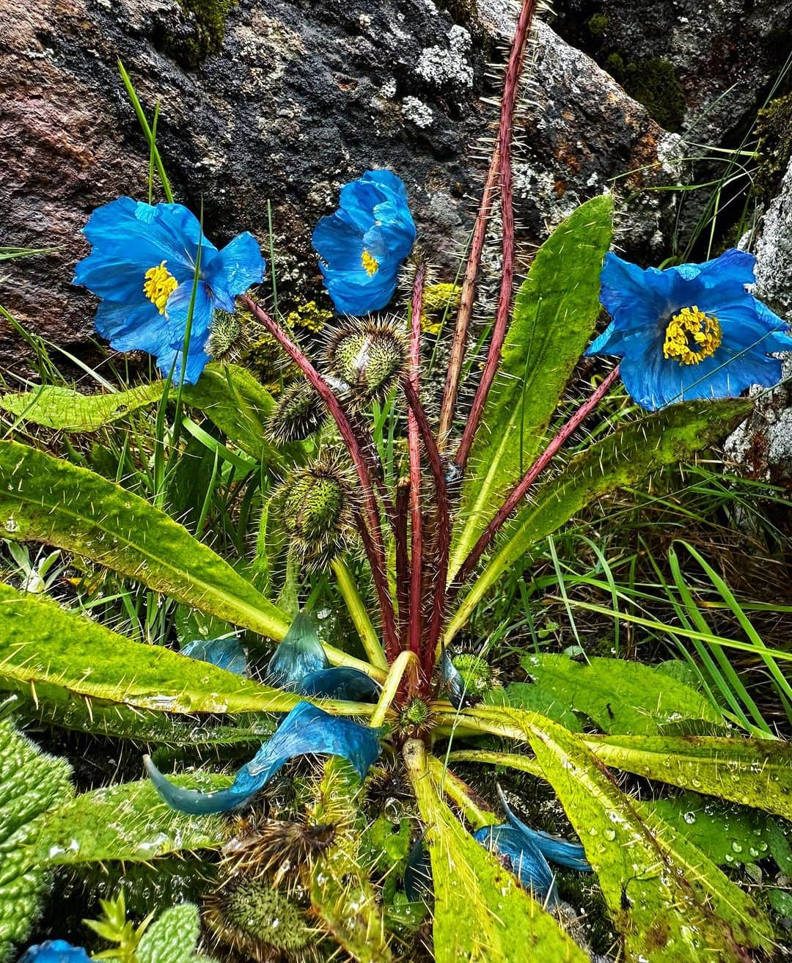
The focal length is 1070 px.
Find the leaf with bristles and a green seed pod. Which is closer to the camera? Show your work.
Leaf with bristles: pixel (536, 363), depth: about 39.1 cm
Green seed pod: pixel (317, 513), depth: about 31.5 cm
Comparison: 31.5 < 39.1
Closer: green seed pod
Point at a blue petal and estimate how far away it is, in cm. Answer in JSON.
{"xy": [275, 754], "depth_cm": 27.7}
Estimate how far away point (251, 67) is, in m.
0.472
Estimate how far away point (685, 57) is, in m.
0.563
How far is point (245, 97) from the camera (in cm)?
47.2
